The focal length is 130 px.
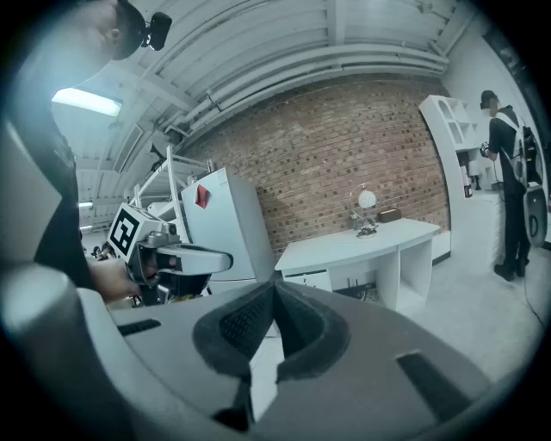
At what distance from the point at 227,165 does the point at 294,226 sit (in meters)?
1.112

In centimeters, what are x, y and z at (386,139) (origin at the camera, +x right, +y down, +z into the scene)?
(117.6, -83.9, 99.6)

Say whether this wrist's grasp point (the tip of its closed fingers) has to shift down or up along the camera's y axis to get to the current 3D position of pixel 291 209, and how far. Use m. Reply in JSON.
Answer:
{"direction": "up", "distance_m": 0.153}

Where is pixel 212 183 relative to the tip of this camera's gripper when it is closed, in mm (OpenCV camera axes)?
(-461, -319, 776)

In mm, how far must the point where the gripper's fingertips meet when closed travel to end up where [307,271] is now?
802

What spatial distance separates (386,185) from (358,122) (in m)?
0.727

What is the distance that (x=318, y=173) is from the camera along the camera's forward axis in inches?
49.32

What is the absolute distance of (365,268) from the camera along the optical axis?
113.3 centimetres

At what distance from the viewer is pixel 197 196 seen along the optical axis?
35.45 inches

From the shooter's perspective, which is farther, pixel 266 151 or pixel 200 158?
pixel 200 158

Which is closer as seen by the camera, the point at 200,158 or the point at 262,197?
the point at 262,197

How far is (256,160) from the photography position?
1.405m

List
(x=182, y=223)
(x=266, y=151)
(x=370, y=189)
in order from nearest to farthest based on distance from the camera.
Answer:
(x=182, y=223)
(x=370, y=189)
(x=266, y=151)

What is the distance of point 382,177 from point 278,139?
1.181 meters

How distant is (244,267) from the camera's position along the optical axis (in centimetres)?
91.5

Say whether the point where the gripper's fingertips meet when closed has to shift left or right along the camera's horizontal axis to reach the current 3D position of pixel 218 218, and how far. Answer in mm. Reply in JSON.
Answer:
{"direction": "left", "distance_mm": 416}

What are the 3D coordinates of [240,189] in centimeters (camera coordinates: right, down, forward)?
(-28.9, -24.0, 103.2)

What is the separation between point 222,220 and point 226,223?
0.141ft

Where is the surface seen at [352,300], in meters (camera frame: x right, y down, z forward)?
(0.051, 0.054, 0.071)

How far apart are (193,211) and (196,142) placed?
4.488ft

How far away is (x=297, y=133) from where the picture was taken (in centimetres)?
124.5

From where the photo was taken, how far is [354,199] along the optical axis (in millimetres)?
1189

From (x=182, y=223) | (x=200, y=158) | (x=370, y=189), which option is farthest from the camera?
(x=200, y=158)

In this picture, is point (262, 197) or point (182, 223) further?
point (262, 197)

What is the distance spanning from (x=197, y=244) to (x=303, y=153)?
133.7 centimetres

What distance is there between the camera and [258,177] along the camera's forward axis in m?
1.424

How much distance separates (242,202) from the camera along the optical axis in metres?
1.015
